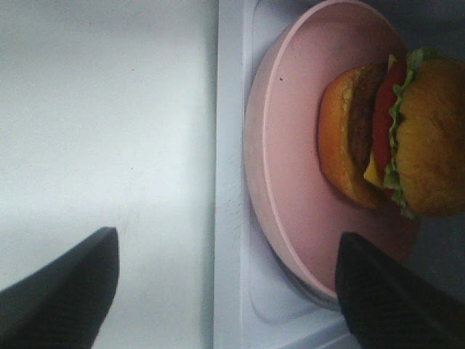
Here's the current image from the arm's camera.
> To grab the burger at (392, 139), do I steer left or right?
right
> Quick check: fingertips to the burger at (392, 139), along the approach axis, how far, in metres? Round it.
0.11
